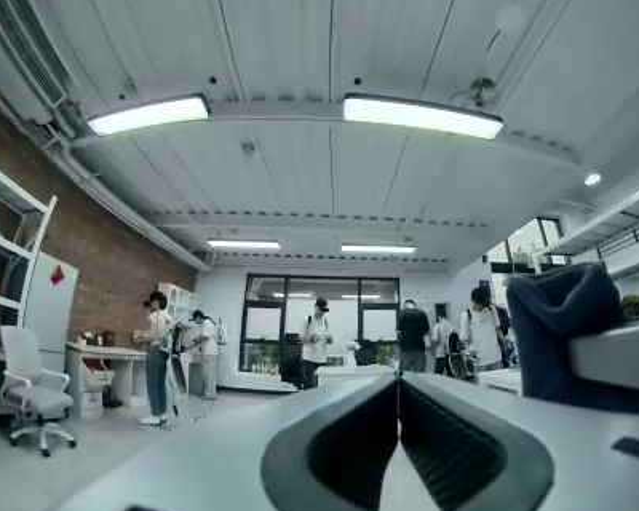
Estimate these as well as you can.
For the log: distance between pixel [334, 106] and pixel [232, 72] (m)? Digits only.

0.9

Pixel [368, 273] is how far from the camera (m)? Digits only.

5.2

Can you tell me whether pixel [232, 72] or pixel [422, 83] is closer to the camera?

pixel [422, 83]

